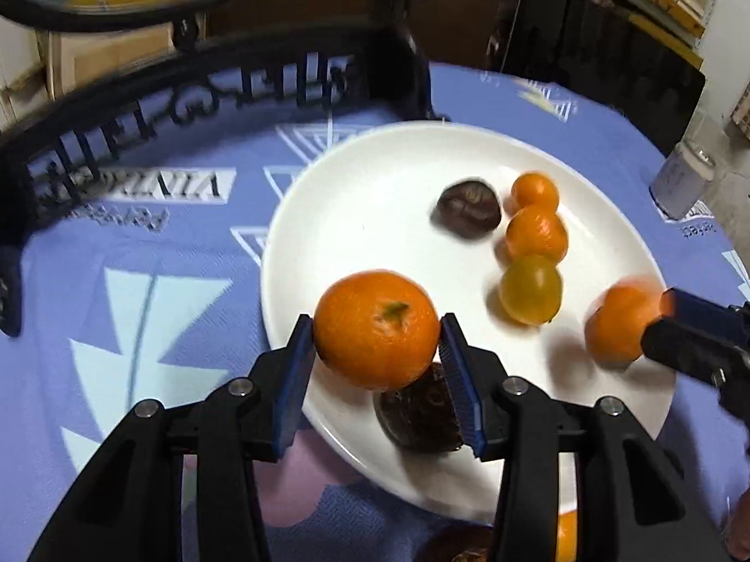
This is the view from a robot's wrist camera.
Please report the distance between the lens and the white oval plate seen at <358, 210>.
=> Somewhere near 20.1 centimeters.
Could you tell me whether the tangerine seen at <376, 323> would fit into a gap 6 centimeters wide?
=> yes
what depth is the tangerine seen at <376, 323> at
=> About 10.0 centimeters.
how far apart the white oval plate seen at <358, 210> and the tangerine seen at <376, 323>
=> Somewhere around 11.1 centimeters.
